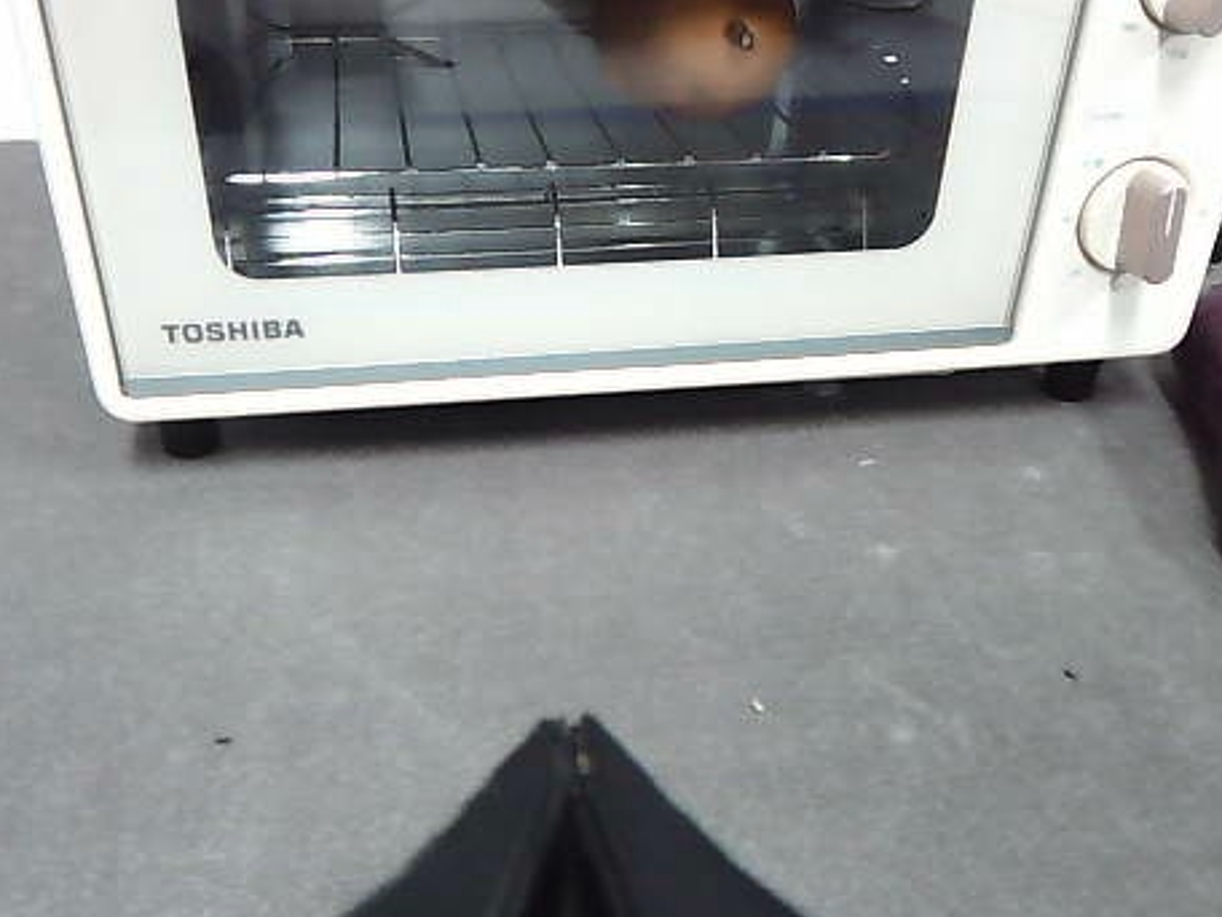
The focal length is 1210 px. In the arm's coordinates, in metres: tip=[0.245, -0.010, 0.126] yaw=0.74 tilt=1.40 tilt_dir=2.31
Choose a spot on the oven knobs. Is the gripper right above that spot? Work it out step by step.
Oven knobs: at (1140, 215)
Going straight down, the gripper lands: below the image
Gap right in the image ≈ 0.178 m
Gap up in the image ≈ 0.284 m
Image right, in the arm's axes = (cos(yaw), sin(yaw)) = (cos(0.74), sin(0.74)) = (0.738, 0.674)
Image up, in the arm's axes = (-sin(yaw), cos(yaw)) = (-0.674, 0.738)
Move = gap right × image right + gap up × image up = 0.178 × (0.738, 0.674) + 0.284 × (-0.674, 0.738) = (-0.060, 0.330) m
New position = tip + move = (0.245, -0.010) + (-0.060, 0.330) = (0.185, 0.320) m
Length of the move = √((-0.060)² + 0.330²) = 0.335 m
Lined up (within 0.02 m)? 0.335 ≥ 0.02, so no
